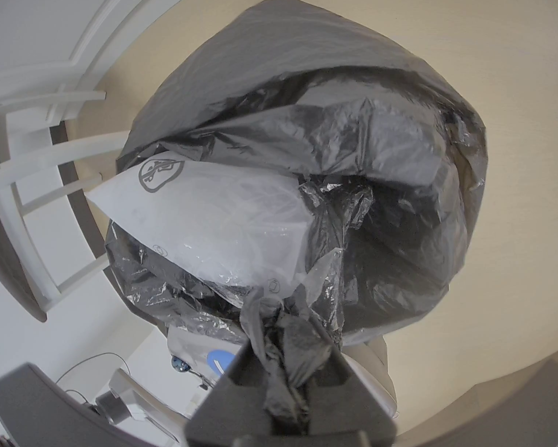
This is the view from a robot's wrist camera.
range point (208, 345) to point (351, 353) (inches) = 8.0
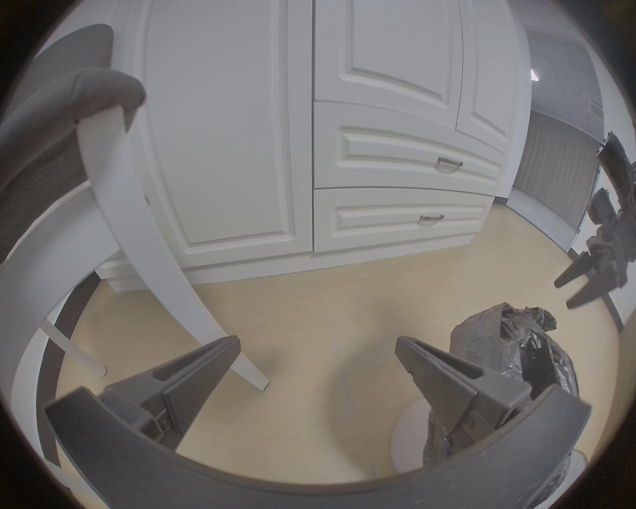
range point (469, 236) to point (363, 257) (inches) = 22.6
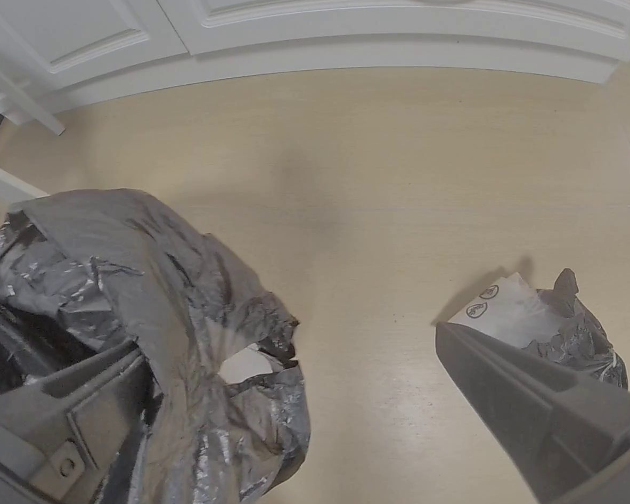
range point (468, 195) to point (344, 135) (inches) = 7.8
